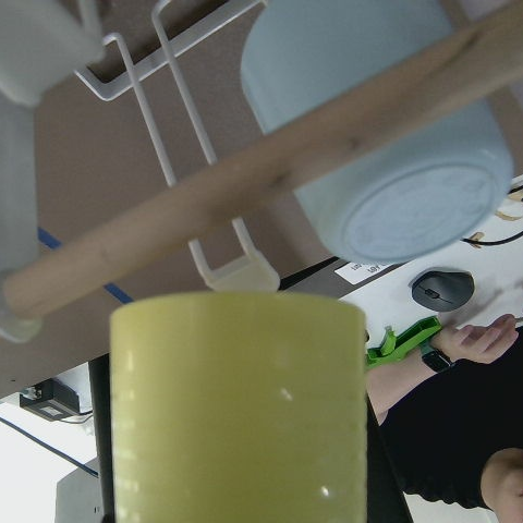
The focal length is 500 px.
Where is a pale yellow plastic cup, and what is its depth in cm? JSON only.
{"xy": [240, 403], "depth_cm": 8.8}
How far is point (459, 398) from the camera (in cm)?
108.8
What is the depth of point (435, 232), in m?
0.157
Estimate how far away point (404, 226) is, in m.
0.152
